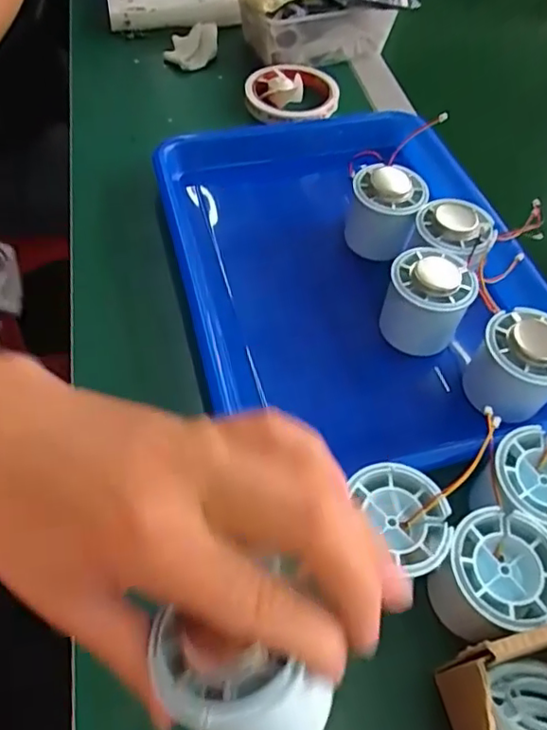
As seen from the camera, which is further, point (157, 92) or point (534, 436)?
point (157, 92)

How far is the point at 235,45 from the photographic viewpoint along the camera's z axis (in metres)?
0.634

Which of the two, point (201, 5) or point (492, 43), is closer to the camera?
point (201, 5)

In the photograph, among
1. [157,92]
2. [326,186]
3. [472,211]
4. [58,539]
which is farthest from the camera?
[157,92]

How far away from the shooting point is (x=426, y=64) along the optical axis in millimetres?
1527

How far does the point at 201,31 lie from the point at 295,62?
0.112 metres

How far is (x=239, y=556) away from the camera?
172 millimetres

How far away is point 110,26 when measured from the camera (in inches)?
24.35

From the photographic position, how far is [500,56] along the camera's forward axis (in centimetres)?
147.2

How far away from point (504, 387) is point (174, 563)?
0.266 m

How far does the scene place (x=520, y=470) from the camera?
315 mm

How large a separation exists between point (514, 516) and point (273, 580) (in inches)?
6.56

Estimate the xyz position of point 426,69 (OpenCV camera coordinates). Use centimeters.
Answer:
(41.8, -80.7, 154.0)

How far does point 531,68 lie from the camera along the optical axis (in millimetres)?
1478

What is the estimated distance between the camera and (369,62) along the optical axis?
0.615 m

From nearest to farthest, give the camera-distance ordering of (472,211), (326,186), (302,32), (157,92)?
(472,211)
(326,186)
(302,32)
(157,92)

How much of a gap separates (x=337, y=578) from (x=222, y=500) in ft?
0.135

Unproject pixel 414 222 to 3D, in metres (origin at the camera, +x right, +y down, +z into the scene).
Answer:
(0.103, -0.105, 0.419)

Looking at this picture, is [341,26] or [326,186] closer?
[326,186]

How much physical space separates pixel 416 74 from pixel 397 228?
4.452 feet

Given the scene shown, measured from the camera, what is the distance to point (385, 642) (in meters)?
0.316

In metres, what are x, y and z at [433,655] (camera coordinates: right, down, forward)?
(0.083, 0.150, 0.307)

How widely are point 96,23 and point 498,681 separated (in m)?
0.716
